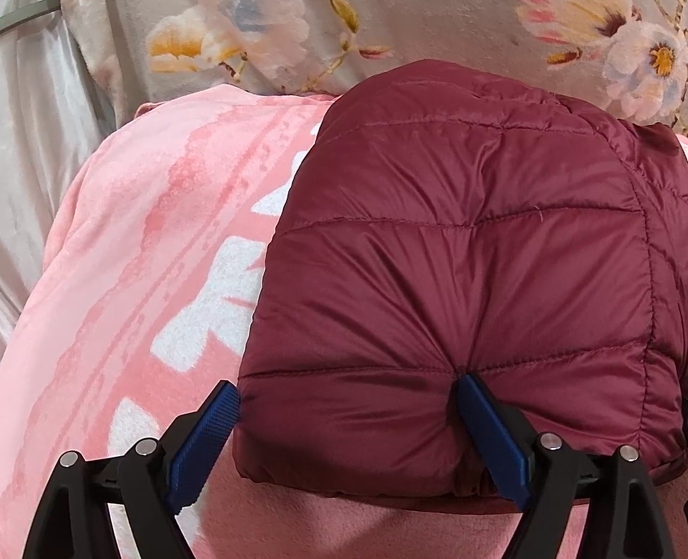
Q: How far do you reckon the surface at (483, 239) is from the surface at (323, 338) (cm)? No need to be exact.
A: It's about 7 cm.
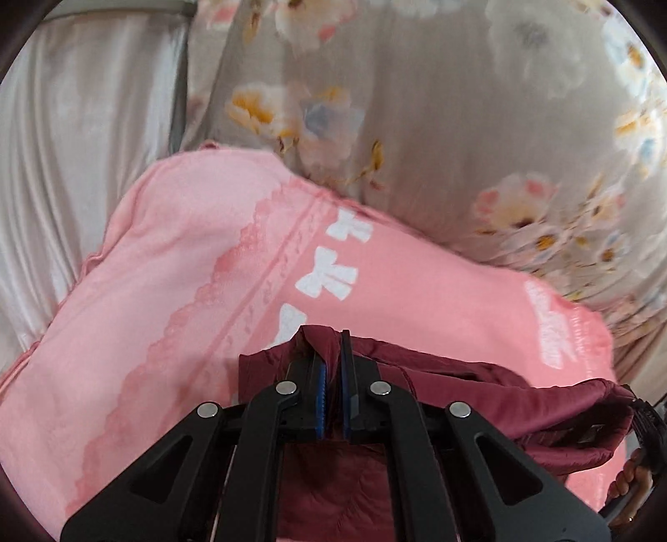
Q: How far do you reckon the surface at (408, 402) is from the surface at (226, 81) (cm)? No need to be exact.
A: It's about 58 cm.
